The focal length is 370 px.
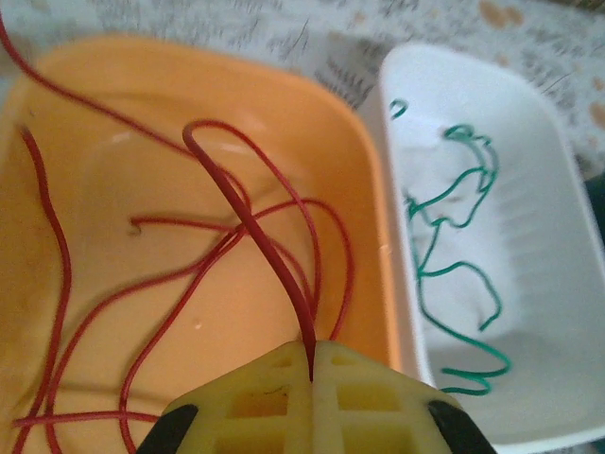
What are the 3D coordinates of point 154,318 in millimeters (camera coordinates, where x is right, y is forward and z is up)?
(-78, 189, -47)

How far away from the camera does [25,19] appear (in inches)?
8.43

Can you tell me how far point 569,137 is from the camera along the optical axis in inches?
15.65

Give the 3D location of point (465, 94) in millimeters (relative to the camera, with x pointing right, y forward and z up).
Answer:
(125, 286, 104)

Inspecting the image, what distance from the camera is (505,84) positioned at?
27.8cm

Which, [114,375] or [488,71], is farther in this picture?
[488,71]

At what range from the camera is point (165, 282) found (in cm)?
19.6

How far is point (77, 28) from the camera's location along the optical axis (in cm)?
22.4

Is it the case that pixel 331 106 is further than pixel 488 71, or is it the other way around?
pixel 488 71

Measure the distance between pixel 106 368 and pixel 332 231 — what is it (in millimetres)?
138

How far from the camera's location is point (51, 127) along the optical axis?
157 millimetres

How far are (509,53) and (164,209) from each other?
406mm

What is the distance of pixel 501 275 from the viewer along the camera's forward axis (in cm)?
29.0

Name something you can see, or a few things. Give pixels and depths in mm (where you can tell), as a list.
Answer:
- orange tray (312,132): 215 mm
- red cable (255,227)

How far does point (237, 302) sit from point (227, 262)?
0.023 meters

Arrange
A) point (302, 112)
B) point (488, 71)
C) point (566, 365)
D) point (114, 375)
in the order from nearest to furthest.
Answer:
point (114, 375) < point (302, 112) < point (566, 365) < point (488, 71)

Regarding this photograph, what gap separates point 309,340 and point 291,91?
0.480ft

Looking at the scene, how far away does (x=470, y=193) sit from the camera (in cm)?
30.1
